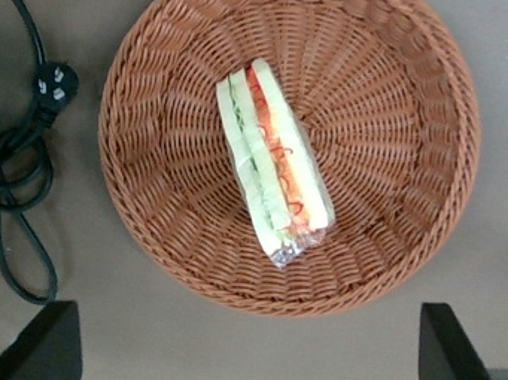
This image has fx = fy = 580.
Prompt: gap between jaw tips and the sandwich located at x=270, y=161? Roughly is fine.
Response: 25 cm

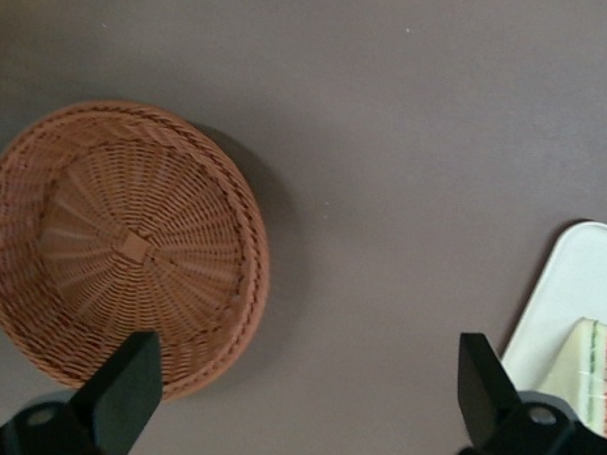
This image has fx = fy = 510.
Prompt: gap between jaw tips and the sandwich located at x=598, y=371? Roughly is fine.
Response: 40 cm

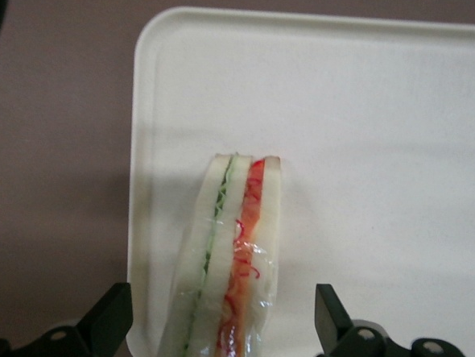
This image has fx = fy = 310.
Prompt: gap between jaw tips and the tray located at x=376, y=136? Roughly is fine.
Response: 15 cm

